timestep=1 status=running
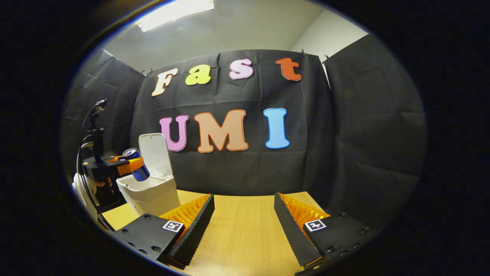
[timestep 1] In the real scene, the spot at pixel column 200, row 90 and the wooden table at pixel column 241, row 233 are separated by one hundred eight centimetres, point to point.
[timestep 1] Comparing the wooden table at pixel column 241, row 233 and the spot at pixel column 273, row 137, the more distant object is the spot at pixel column 273, row 137.
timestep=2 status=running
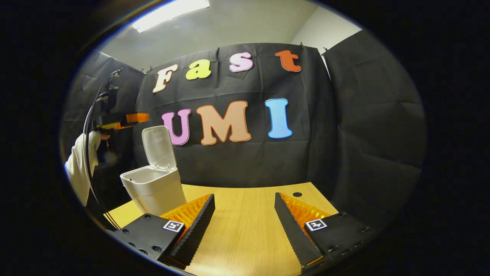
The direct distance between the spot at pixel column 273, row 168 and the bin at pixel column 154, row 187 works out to seventy-one centimetres.
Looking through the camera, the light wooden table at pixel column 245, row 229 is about forty centimetres away.
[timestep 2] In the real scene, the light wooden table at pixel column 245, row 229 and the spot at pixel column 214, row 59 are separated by one hundred thirty-four centimetres, point to point.
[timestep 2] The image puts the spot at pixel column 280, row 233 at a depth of thirty-four centimetres.
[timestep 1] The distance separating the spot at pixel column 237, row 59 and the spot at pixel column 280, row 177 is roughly one hundred fourteen centimetres.
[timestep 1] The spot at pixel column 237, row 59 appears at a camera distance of eighty-two centimetres.
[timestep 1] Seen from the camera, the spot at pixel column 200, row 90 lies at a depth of eighty-seven centimetres.
